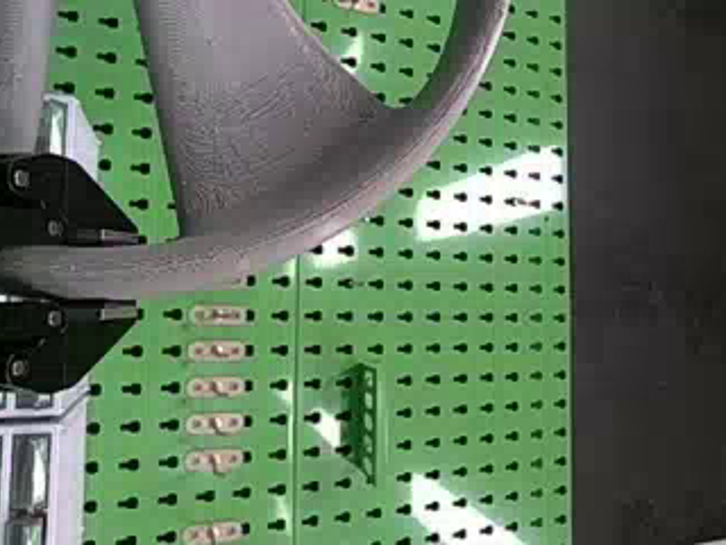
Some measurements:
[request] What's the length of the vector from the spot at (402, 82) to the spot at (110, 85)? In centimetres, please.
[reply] 38.1 centimetres
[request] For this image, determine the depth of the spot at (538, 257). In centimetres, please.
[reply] 76.0 centimetres
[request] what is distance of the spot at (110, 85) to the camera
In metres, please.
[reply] 0.560 metres
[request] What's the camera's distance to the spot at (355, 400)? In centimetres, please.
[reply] 63.1 centimetres
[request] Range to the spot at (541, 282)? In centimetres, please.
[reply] 75.7 centimetres
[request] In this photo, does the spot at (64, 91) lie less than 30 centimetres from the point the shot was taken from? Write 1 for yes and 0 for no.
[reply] 0
